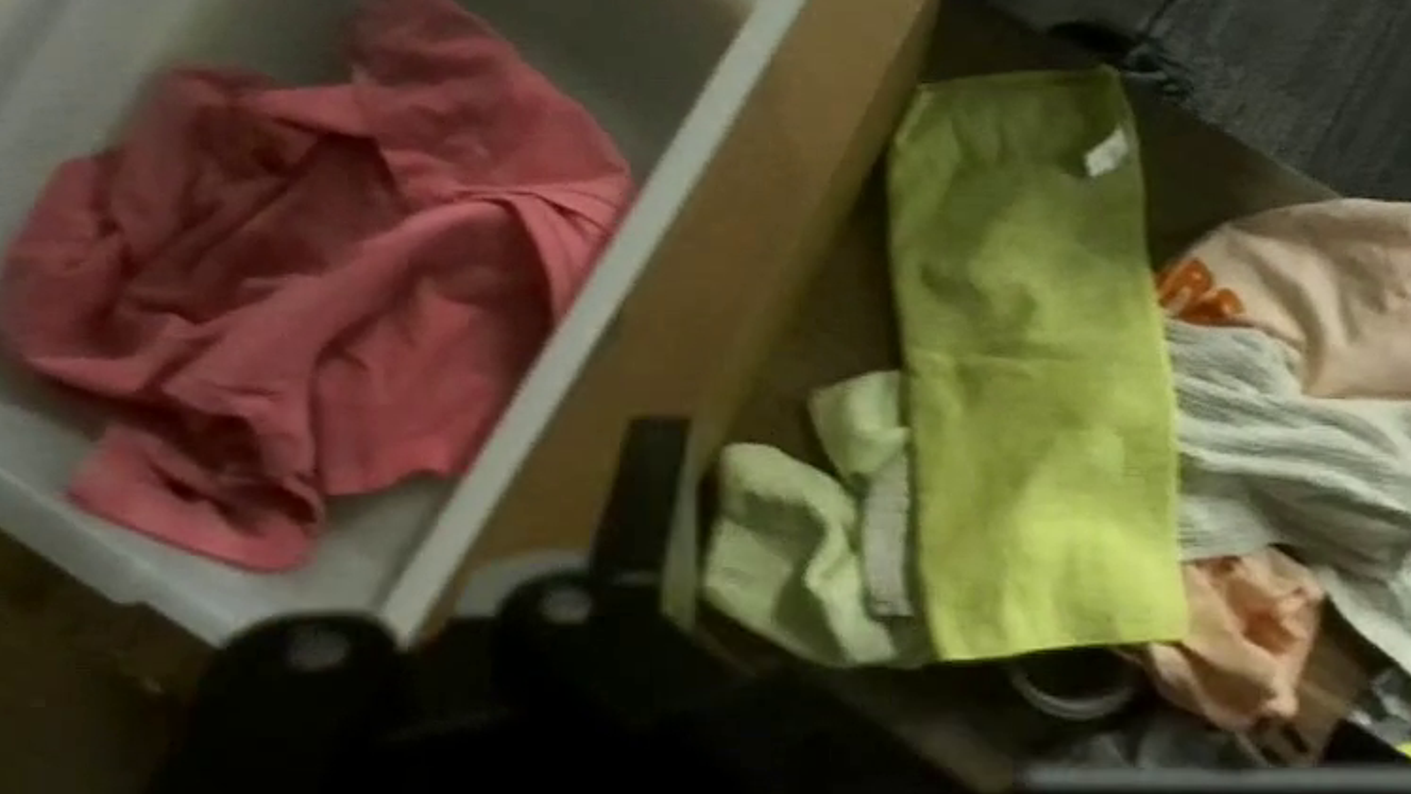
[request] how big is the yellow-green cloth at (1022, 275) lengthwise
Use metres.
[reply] Roughly 0.352 m.
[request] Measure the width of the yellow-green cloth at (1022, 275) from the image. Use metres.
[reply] Roughly 0.155 m.
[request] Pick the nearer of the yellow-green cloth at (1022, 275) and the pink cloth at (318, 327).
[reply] The pink cloth.
